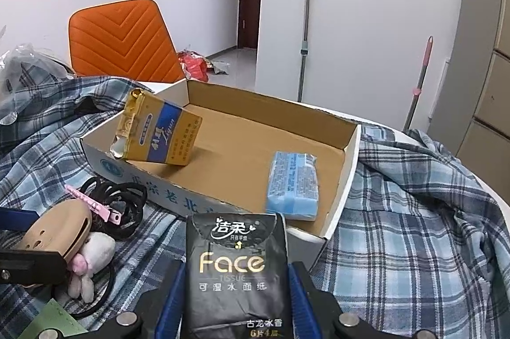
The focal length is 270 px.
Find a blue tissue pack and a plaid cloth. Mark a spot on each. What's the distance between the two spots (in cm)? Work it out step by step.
Blue tissue pack: pixel (292, 190), depth ~ 21.4 cm
Plaid cloth: pixel (417, 252), depth ~ 19.9 cm
Gap in the image plane ~ 13.0 cm
Depth gap = 21.4 - 19.9 = 1.5 cm
Distance = sqrt(gap in the image plane**2 + depth gap**2) = sqrt(13.0**2 + 1.5**2) = 13.1 cm
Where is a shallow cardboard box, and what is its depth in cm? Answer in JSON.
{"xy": [246, 126], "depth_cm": 33.0}
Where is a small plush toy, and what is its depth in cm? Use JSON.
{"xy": [96, 252], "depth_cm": 16.0}
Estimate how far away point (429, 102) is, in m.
1.01
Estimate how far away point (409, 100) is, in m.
1.06
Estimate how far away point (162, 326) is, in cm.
7.9
